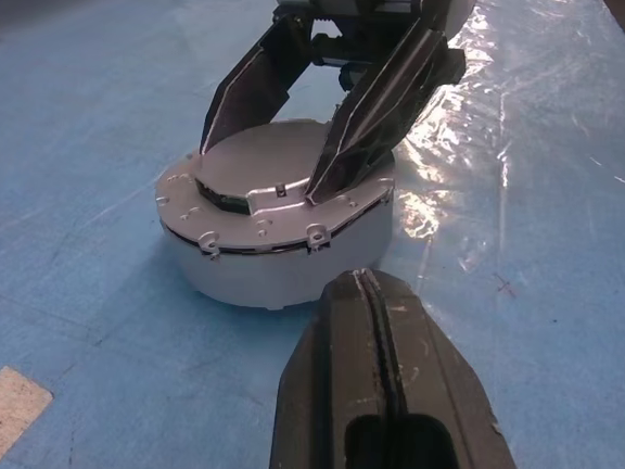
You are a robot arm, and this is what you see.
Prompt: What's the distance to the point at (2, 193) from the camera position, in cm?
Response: 21.7 centimetres from the camera.

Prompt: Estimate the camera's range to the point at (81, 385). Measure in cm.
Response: 14.3 centimetres from the camera.

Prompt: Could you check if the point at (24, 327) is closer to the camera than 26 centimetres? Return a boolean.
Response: true

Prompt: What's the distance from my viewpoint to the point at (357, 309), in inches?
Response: I'd estimate 3.0 inches.

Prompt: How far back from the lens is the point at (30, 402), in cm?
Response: Close to 13.8 centimetres.

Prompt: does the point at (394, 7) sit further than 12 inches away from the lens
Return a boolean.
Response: false

